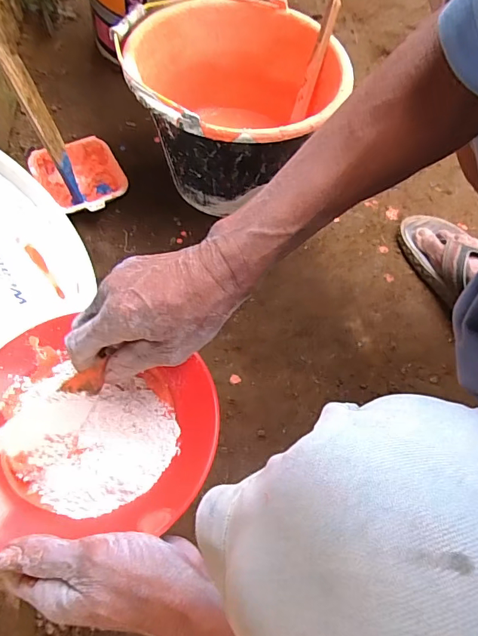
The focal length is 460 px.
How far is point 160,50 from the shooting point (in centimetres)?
64.5

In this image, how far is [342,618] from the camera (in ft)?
0.430

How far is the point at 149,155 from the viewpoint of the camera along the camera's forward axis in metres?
0.770

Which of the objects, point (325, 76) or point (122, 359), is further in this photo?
point (325, 76)

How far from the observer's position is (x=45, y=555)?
0.280 m

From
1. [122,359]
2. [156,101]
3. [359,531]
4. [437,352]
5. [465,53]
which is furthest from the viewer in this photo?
[437,352]

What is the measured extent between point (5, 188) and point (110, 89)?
37.0 cm

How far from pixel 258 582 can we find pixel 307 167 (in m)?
0.238

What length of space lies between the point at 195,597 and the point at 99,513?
0.098 meters

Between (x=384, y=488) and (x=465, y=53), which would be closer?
(x=384, y=488)

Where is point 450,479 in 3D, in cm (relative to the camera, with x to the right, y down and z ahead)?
(6.6, 5.0, 14.2)

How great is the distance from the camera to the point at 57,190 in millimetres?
710

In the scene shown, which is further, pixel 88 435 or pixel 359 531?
pixel 88 435

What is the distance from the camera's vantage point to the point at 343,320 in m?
0.636

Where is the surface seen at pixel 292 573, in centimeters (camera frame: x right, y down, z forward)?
(1.7, 8.1, 14.5)

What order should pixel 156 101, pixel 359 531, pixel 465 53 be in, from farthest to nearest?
1. pixel 156 101
2. pixel 465 53
3. pixel 359 531

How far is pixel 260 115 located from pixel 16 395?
0.598 m

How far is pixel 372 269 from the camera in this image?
688 mm

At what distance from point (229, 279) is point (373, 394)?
1.133 feet

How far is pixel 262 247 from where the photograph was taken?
0.980ft

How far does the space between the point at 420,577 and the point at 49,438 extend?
0.931ft

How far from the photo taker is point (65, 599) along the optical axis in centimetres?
26.9

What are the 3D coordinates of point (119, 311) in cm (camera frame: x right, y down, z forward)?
(-7.6, -0.4, 29.3)
